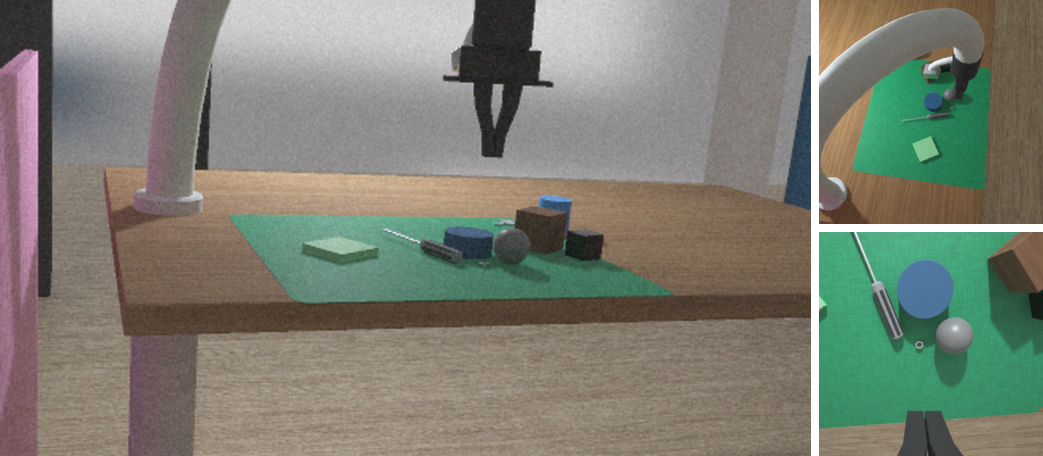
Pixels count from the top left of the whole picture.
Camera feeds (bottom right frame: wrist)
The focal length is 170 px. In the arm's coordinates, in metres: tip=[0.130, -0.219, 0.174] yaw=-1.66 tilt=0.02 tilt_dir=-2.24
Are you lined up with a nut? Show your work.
Nut: at (919, 347)
Going straight down, the gripper lands at: (913, 350)
Offset right in the picture ≈ 0.006 m
Offset up in the picture ≈ 0.007 m
Picture right, in the arm's axes = (cos(yaw), sin(yaw)) = (cos(-1.66), sin(-1.66)) = (-0.089, -0.996)
Picture up, in the arm's axes = (-sin(yaw), cos(yaw)) = (0.996, -0.089)
Move = offset right × picture right + offset up × picture up = 0.006 × (-0.089, -0.996) + 0.007 × (0.996, -0.089) = (0.006, -0.007) m
Goal = tip + move = (0.130, -0.219) + (0.006, -0.007) = (0.136, -0.226) m
Length of the move = √(0.006² + (-0.007)²) = 0.009 m
Lined up (within 0.02 m)? 0.009 < 0.02, so yes
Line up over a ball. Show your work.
Ball: at (954, 336)
Going straight down, the gripper lands at: (913, 350)
Offset right in the picture ≈ 0.040 m
Offset up in the picture ≈ 0.031 m
Picture right, in the arm's axes = (cos(yaw), sin(yaw)) = (cos(-1.66), sin(-1.66)) = (-0.089, -0.996)
Picture up, in the arm's axes = (-sin(yaw), cos(yaw)) = (0.996, -0.089)
Move = offset right × picture right + offset up × picture up = 0.040 × (-0.089, -0.996) + 0.031 × (0.996, -0.089) = (0.027, -0.043) m
Goal = tip + move = (0.130, -0.219) + (0.027, -0.043) = (0.157, -0.262) m
Length of the move = √(0.027² + (-0.043)²) = 0.051 m
Lined up already (within 0.02 m)? 0.051 ≥ 0.02, so no
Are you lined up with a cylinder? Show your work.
Cylinder: at (925, 289)
Going straight down, the gripper lands at: (913, 350)
Offset right in the picture ≈ 0.010 m
Offset up in the picture ≈ 0.077 m
Picture right, in the arm's axes = (cos(yaw), sin(yaw)) = (cos(-1.66), sin(-1.66)) = (-0.089, -0.996)
Picture up, in the arm's axes = (-sin(yaw), cos(yaw)) = (0.996, -0.089)
Move = offset right × picture right + offset up × picture up = 0.010 × (-0.089, -0.996) + 0.077 × (0.996, -0.089) = (0.076, -0.017) m
Goal = tip + move = (0.130, -0.219) + (0.076, -0.017) = (0.206, -0.236) m
Length of the move = √(0.076² + (-0.017)²) = 0.078 m
Lined up (within 0.02 m)? 0.078 ≥ 0.02, so no
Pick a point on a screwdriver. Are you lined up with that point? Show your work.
Screwdriver: at (883, 301)
Going straight down, the gripper lands at: (913, 350)
Offset right in the picture ≈ -0.036 m
Offset up in the picture ≈ 0.064 m
Picture right, in the arm's axes = (cos(yaw), sin(yaw)) = (cos(-1.66), sin(-1.66)) = (-0.089, -0.996)
Picture up, in the arm's axes = (-sin(yaw), cos(yaw)) = (0.996, -0.089)
Move = offset right × picture right + offset up × picture up = -0.036 × (-0.089, -0.996) + 0.064 × (0.996, -0.089) = (0.067, 0.030) m
Goal = tip + move = (0.130, -0.219) + (0.067, 0.030) = (0.197, -0.189) m
Length of the move = √(0.067² + 0.030²) = 0.073 m
Lined up (within 0.02 m)? 0.073 ≥ 0.02, so no
